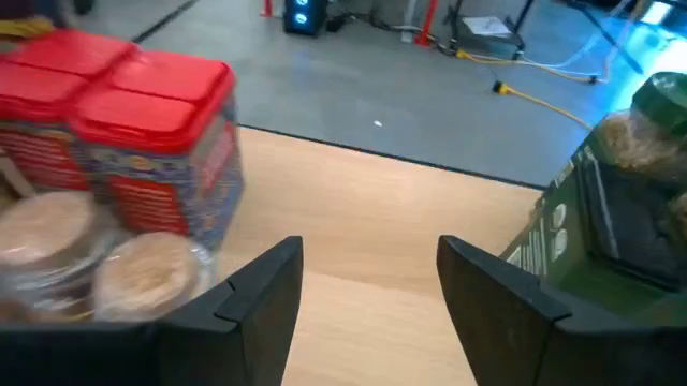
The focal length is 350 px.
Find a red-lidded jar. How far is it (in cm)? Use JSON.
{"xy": [154, 122], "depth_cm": 13.2}
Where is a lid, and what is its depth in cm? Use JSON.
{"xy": [659, 100], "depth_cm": 14.8}
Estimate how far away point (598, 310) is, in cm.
6.2
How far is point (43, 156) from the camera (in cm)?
14.2
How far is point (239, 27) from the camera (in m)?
2.440
